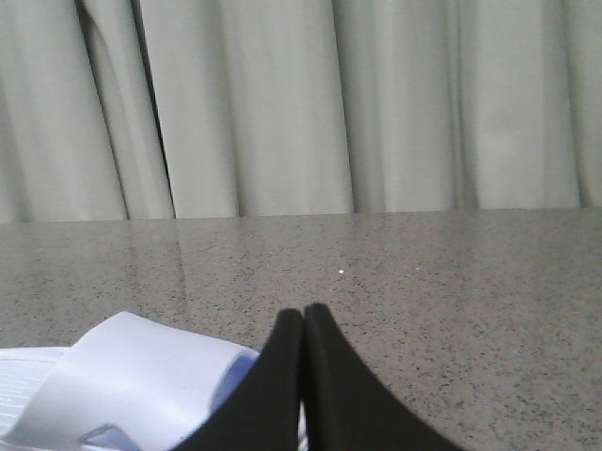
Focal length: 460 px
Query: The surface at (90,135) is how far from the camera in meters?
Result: 0.661
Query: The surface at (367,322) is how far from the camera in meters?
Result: 0.351
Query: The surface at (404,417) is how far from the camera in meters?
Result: 0.068
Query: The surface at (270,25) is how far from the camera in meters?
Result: 0.603
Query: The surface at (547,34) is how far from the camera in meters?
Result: 0.540
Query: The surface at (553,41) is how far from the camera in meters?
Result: 0.541
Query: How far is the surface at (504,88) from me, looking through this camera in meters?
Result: 0.569
